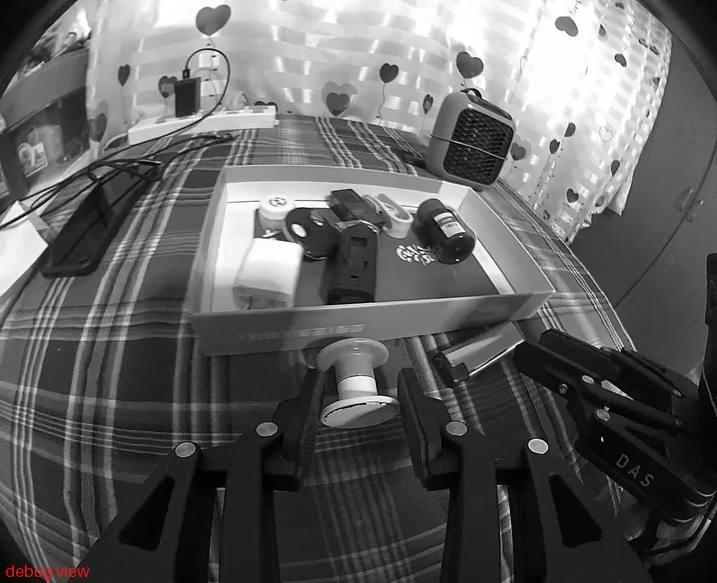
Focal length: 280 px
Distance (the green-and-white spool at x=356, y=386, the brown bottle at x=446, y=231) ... 14.3 cm
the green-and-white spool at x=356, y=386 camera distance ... 10.9 cm
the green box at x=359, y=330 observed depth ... 13.8 cm
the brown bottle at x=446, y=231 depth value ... 19.8 cm
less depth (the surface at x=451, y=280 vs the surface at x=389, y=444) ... the surface at x=389, y=444
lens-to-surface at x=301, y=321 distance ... 11.9 cm
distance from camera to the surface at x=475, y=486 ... 5.2 cm
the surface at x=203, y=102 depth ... 35.2 cm
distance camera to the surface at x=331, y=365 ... 12.5 cm
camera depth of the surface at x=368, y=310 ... 12.5 cm
